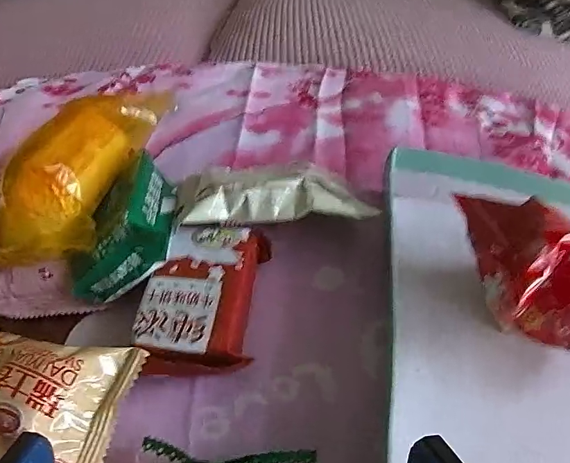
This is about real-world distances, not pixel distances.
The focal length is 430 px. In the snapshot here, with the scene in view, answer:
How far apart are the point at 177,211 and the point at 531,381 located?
17.7cm

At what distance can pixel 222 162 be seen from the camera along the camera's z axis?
9.58 inches

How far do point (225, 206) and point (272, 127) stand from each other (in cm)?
10.7

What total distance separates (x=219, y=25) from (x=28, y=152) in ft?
1.487

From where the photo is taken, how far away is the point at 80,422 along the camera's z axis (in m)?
0.117

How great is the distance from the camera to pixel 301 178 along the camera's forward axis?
18.5cm

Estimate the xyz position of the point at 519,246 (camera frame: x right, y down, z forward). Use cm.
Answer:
(8.9, 0.2, 14.5)

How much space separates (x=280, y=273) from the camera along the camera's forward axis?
0.629ft

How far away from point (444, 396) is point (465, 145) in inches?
6.85

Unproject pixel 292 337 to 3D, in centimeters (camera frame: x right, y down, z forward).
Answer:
(0.3, 4.3, 17.1)

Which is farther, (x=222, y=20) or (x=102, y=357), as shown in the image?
(x=222, y=20)

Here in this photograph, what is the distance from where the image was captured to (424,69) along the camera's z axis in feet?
1.161

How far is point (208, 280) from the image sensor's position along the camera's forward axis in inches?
6.42

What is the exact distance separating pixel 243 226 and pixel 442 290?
0.097 metres

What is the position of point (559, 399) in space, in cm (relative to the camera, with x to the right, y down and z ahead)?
(12.5, 6.6, 14.9)

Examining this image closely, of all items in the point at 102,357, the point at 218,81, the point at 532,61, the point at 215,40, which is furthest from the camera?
the point at 215,40

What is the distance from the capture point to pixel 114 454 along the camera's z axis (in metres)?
0.135

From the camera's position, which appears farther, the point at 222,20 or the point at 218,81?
the point at 222,20

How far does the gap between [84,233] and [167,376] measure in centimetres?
6.6

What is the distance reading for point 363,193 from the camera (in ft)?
0.745

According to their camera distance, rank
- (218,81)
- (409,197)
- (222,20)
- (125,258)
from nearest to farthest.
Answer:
(125,258)
(409,197)
(218,81)
(222,20)

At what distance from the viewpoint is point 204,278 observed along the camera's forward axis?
6.47 inches

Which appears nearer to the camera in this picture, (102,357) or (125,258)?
(102,357)
